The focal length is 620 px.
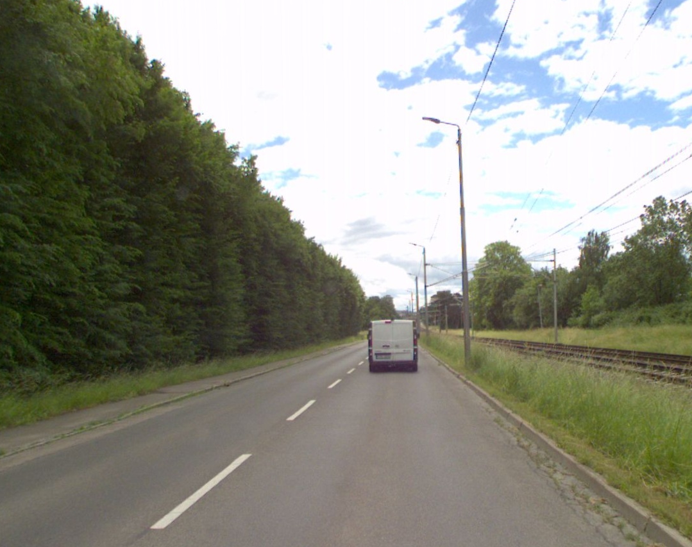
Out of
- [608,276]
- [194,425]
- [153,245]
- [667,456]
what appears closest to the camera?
[667,456]

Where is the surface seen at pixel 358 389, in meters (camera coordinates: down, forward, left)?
(2.90, 15.43, -0.35)

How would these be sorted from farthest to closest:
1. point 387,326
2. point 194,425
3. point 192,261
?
point 192,261 > point 387,326 > point 194,425

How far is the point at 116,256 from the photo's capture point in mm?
21175

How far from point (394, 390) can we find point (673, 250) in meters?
62.4

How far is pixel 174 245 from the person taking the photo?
27102 mm

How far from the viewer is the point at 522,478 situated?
6.00m

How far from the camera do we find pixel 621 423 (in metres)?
7.26

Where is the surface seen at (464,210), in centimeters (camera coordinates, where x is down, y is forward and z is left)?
(-228, 2300, -445)

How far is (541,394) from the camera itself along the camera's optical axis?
34.8 feet

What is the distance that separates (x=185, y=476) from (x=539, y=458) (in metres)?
3.93

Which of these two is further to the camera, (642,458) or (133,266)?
(133,266)

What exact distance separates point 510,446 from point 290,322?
43.0 metres

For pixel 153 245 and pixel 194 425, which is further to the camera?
pixel 153 245

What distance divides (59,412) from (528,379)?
10.1m

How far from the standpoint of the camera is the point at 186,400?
15079mm

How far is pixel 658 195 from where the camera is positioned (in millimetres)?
67733

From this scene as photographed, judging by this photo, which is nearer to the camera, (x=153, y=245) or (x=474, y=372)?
(x=474, y=372)

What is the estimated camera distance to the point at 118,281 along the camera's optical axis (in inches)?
875

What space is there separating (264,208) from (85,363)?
18800mm

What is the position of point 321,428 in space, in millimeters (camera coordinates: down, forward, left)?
(2361, 9481, 339)

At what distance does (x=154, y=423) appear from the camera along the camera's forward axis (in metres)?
11.2

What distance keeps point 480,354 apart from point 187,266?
48.7 ft
